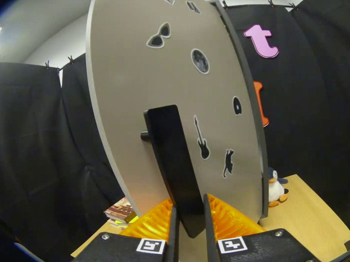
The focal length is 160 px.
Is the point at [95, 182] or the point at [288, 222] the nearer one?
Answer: point at [288, 222]
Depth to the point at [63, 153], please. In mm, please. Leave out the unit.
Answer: 902
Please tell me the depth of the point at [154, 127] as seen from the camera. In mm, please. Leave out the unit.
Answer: 109
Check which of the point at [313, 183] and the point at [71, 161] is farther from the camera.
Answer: point at [71, 161]
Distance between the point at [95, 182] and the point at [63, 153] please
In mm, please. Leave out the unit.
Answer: 326
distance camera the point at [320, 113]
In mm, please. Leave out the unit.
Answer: 577
